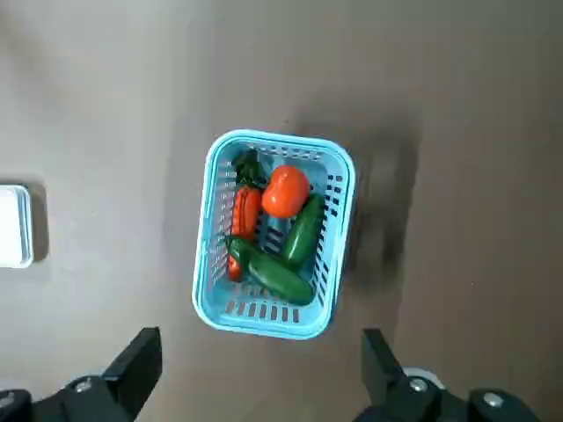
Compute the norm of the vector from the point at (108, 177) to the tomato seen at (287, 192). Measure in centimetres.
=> 32.9 centimeters.
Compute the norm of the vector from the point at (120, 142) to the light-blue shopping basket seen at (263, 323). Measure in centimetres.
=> 39.9 centimeters.
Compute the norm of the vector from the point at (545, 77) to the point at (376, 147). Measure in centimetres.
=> 30.6 centimeters.
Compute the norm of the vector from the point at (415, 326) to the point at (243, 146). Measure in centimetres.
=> 45.3 centimeters.
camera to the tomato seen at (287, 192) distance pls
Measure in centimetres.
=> 52.6 centimeters.
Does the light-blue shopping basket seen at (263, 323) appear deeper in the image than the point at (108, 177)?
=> Nope.
